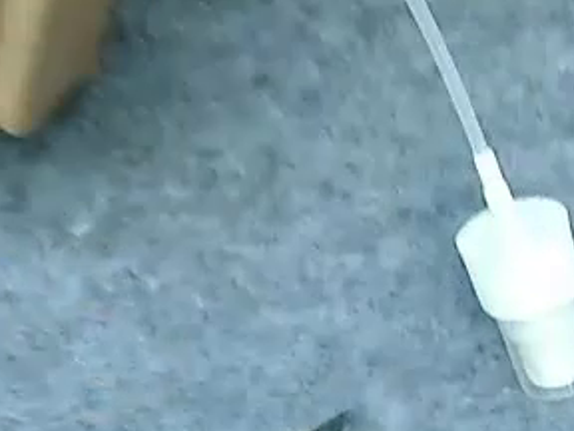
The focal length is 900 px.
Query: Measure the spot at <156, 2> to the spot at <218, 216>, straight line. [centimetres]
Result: The distance is about 4.5 centimetres.
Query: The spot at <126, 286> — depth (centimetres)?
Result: Depth: 20.8 centimetres.
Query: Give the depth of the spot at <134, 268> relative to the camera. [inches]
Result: About 8.1 inches.
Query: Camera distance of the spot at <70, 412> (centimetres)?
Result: Looks like 22.5 centimetres.
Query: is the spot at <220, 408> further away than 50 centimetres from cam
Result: no
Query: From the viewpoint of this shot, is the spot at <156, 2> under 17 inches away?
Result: yes
